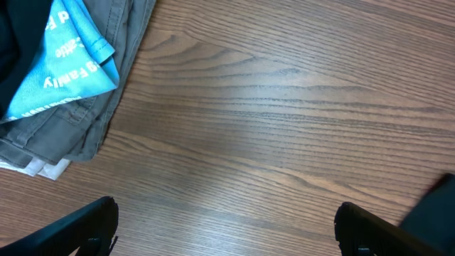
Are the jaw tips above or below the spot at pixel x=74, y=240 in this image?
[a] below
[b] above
b
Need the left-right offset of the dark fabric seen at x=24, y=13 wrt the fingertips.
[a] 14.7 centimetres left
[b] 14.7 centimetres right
a
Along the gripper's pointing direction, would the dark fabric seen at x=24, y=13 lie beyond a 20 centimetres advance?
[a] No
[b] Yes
a
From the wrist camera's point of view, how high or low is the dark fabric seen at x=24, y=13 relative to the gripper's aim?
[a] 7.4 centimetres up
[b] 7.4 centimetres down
a
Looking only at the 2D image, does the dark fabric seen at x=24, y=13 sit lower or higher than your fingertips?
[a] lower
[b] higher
b
